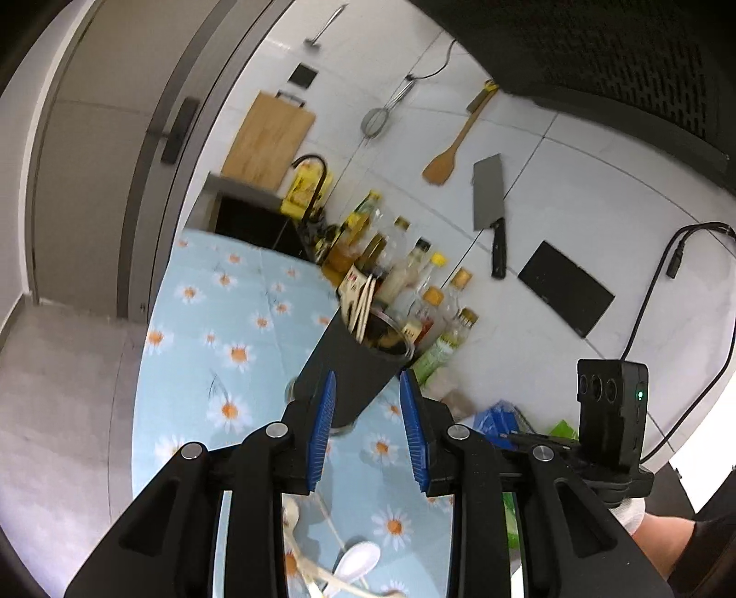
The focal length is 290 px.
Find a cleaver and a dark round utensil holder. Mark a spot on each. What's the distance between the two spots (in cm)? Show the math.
Cleaver: at (489, 215), depth ≈ 53.5 cm
Dark round utensil holder: at (361, 368), depth ≈ 31.9 cm
Gap across the image ≈ 36.8 cm
Depth gap = 53.5 - 31.9 = 21.6 cm
Straight-line distance = √(gap across the image² + depth gap²) = √(36.8² + 21.6²) = 42.7 cm
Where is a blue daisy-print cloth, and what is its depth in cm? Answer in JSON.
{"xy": [241, 314], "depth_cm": 47.8}
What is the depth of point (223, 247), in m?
0.62
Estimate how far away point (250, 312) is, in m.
0.50
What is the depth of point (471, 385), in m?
0.51
